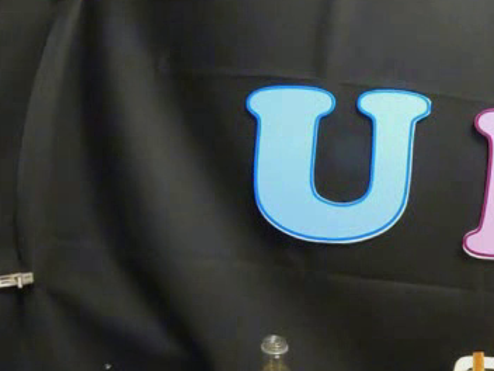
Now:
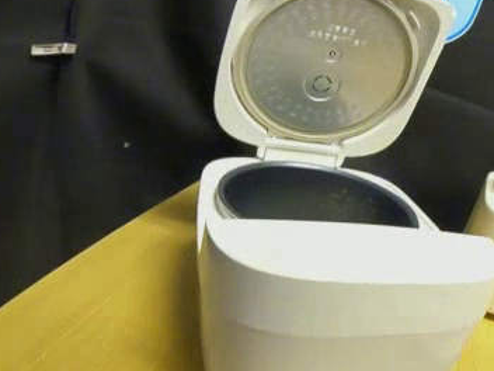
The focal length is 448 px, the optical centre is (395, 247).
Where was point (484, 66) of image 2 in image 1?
[431, 243]
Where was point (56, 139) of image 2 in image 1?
[40, 362]
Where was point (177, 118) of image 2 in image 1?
[147, 343]
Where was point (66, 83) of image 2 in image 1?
[34, 313]
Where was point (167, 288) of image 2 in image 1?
out of view
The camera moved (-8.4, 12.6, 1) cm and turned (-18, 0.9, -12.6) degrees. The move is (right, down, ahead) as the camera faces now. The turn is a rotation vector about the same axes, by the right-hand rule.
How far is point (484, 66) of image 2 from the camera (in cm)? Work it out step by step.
In image 1: (431, 243)
Lens distortion: too large to triangulate
Estimated depth ≈ 72.4 cm
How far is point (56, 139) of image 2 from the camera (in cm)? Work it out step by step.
In image 1: (40, 362)
Lens distortion: too large to triangulate
Estimated depth ≈ 68.6 cm
